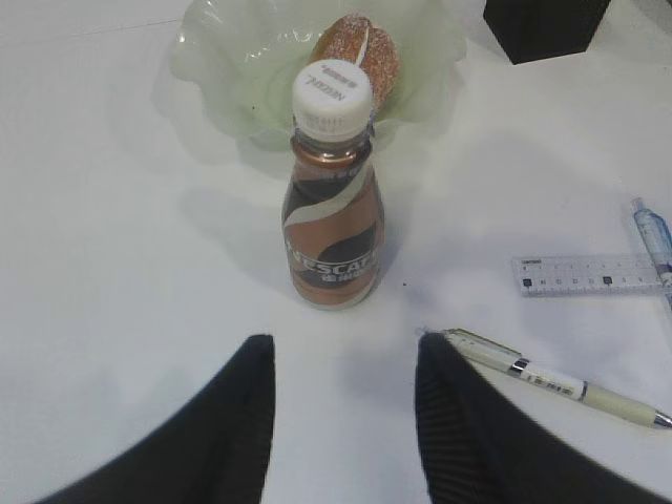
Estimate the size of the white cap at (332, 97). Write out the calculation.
True size ≈ 3.3 cm
Endpoints: (332, 60), (332, 141)
Size in pixels = 141 − 60 = 81 px
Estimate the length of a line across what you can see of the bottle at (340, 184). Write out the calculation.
True size ≈ 4.3 cm
Endpoints: (289, 184), (377, 184)
Size in pixels = 377 − 289 = 88 px
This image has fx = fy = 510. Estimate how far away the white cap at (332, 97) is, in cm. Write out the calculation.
Depth = focal length × true size / size in pixels = 510 × 3.3 / 81 = 20.8 cm
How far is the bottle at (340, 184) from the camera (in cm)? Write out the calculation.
Depth = focal length × true size / size in pixels = 510 × 4.3 / 88 = 24.9 cm
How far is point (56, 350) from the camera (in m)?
0.319
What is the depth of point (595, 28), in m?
0.443
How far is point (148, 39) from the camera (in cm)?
47.4
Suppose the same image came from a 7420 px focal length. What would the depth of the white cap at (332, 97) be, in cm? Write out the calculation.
Depth = focal length × true size / size in pixels = 7420 × 3.3 / 81 = 302.3 cm
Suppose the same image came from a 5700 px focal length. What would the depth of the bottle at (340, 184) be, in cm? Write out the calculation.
Depth = focal length × true size / size in pixels = 5700 × 4.3 / 88 = 278.5 cm
